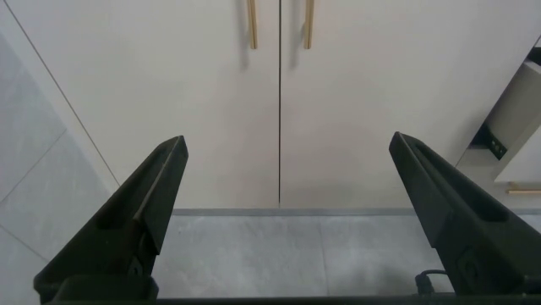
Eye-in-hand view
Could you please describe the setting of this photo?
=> It is an indoor spot in front of a pale cabinet standing on a grey tiled floor.
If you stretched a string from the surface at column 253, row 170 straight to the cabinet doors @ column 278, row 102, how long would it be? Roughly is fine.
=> Approximately 18 centimeters
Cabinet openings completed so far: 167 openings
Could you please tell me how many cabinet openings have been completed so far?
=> 167 openings
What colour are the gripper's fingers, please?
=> Black
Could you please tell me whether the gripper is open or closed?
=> It is open
